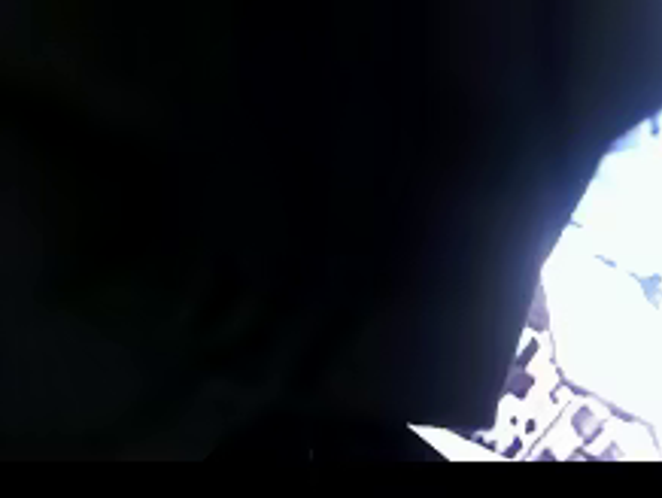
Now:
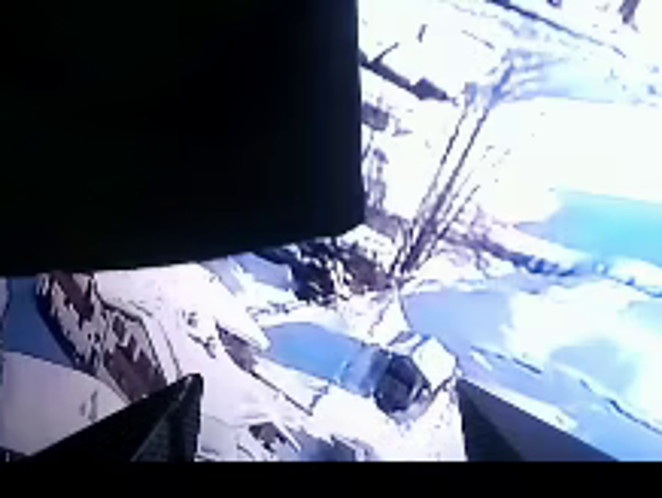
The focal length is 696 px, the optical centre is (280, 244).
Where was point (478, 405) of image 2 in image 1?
on the gripper
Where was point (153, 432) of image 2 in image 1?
on the gripper
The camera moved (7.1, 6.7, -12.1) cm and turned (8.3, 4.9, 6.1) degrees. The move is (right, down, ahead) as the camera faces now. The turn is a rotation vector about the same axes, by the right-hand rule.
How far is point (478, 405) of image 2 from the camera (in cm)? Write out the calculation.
Match in image 1: it moves with the camera, so can't triangulate
Depth ≈ 14.7 cm
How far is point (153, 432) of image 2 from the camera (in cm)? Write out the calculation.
Match in image 1: it moves with the camera, so can't triangulate
Depth ≈ 13.3 cm
